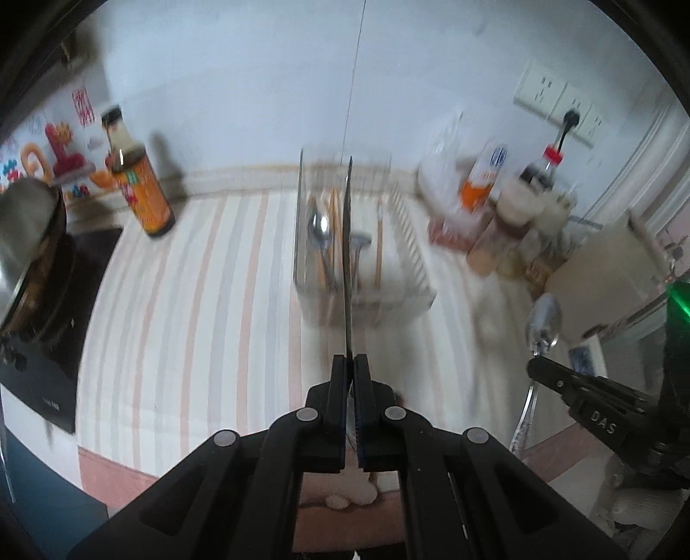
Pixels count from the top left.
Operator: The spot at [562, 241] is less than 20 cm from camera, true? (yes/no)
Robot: No
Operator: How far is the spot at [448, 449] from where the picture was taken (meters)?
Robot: 0.063 m
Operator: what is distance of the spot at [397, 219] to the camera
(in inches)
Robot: 17.6 in
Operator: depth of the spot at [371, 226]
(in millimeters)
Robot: 431 mm
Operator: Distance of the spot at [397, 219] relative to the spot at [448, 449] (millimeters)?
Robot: 426 mm
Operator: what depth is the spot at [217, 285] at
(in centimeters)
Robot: 34.7 cm
